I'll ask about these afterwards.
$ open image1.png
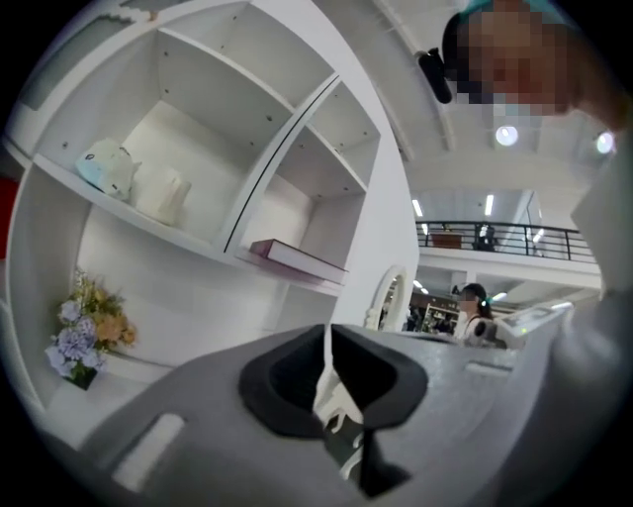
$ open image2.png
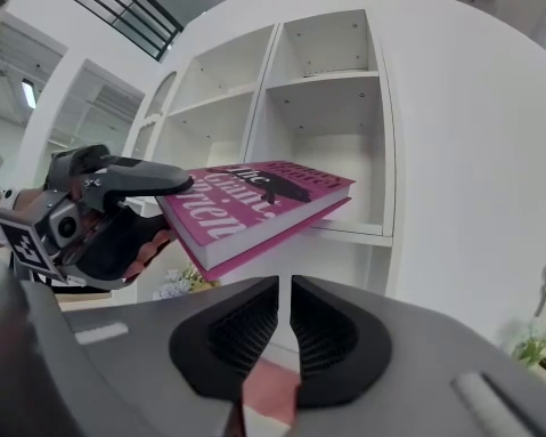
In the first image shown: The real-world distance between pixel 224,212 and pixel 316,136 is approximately 12.5 inches.
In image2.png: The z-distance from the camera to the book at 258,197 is 6.0 inches.
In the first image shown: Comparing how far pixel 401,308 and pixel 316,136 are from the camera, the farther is pixel 401,308.
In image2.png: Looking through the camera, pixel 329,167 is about 19.4 inches away.
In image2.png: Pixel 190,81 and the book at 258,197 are 28.9 inches apart.
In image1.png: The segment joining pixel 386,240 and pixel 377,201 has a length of 12.1 inches.
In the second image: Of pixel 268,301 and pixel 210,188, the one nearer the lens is pixel 268,301.
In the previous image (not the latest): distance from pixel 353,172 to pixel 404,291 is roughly 51.5 inches
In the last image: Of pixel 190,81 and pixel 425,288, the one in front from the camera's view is pixel 425,288.
